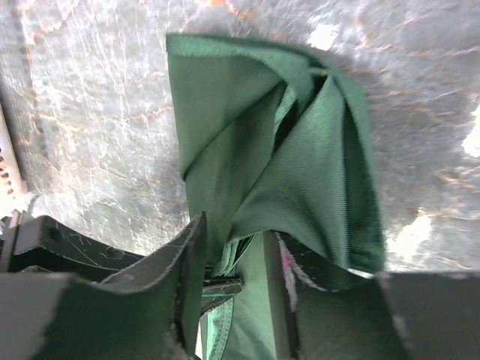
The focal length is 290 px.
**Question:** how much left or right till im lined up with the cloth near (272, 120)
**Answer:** 1.8 cm to the right

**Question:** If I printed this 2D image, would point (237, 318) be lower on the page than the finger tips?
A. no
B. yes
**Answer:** B

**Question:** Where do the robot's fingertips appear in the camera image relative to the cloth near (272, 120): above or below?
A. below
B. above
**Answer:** A

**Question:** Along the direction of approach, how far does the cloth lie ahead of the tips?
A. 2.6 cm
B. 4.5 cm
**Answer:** A

